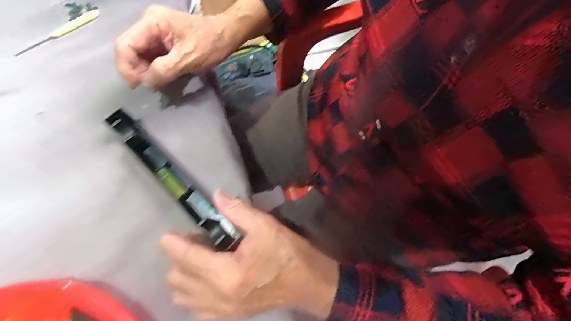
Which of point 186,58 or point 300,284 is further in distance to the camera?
point 186,58

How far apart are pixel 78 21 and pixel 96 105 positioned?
5.59 inches

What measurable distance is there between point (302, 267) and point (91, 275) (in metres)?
0.214

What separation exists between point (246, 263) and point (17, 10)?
0.477 metres

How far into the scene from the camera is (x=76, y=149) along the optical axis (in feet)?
0.981

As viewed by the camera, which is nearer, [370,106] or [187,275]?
[187,275]

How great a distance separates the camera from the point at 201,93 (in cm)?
32.0

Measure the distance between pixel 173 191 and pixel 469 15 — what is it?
0.943 ft

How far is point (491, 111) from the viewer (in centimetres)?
15.1

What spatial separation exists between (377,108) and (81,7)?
0.429 metres

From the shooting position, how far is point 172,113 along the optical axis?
0.310 meters

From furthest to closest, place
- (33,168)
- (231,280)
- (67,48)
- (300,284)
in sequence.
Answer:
(67,48) → (33,168) → (300,284) → (231,280)

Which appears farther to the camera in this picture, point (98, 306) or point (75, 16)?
point (75, 16)

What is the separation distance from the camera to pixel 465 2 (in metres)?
0.153

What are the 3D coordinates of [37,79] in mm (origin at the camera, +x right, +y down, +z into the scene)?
(-317, -104, 325)

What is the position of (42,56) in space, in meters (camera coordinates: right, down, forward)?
(-0.322, -0.138, 0.337)

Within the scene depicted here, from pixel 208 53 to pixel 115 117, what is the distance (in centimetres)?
12.5

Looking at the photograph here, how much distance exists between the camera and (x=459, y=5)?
0.510ft

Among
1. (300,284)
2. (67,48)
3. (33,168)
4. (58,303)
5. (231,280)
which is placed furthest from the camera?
(67,48)

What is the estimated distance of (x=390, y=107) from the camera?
219mm

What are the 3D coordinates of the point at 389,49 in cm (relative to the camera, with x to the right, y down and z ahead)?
(8.2, -8.7, 20.1)

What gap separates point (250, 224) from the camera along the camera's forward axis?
0.704 ft

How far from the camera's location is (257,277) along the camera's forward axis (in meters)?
0.187
